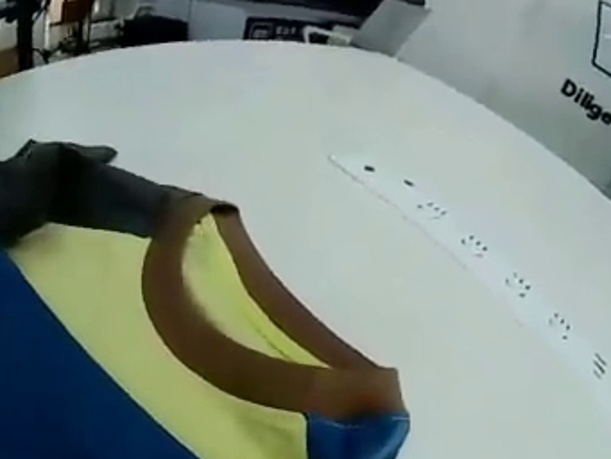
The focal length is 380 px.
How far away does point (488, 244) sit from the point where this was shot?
Depth: 10.4 inches.
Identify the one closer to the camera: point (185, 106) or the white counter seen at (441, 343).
That would be the white counter seen at (441, 343).
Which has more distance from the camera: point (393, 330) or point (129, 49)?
Farther: point (129, 49)
